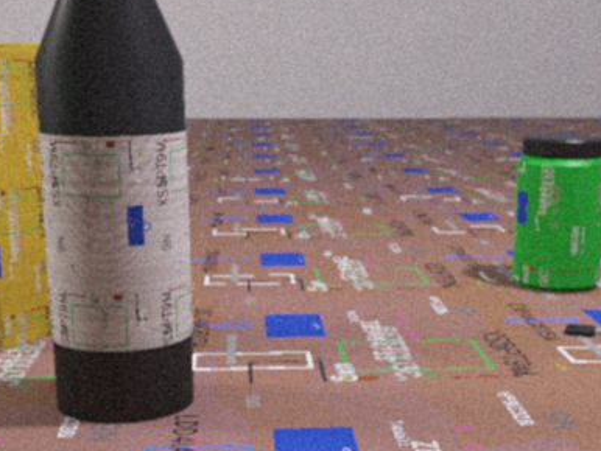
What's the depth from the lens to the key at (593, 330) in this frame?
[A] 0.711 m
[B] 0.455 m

[A]

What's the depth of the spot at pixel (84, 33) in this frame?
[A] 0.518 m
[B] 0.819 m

[A]

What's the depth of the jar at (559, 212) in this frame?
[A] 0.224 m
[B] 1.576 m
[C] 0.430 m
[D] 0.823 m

[D]

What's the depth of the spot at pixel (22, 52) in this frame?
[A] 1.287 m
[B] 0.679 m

[B]

